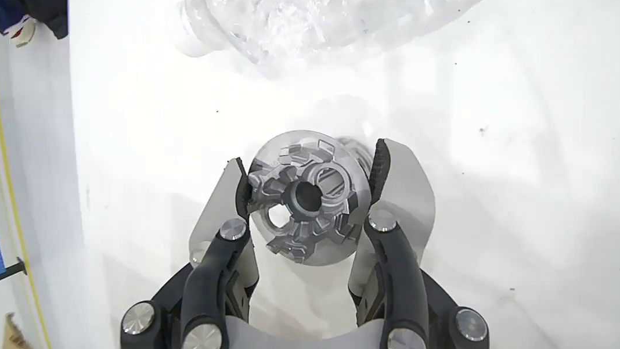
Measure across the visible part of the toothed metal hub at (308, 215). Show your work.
True span ≈ 5.8 cm
Edges: (307, 263), (311, 131)
Apparent span = √((311 - 307)² + (263 - 131)²) = 132 px
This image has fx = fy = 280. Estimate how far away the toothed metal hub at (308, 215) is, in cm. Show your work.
Distance from the camera = focal length · true span / apparent span = 280 · 5.8 / 132 = 12.3 cm
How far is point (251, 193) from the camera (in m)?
0.119
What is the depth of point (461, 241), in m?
0.145
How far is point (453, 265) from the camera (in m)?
0.149
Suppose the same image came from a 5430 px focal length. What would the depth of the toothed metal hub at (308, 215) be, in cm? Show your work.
Distance from the camera = focal length · true span / apparent span = 5430 · 5.8 / 132 = 238.6 cm
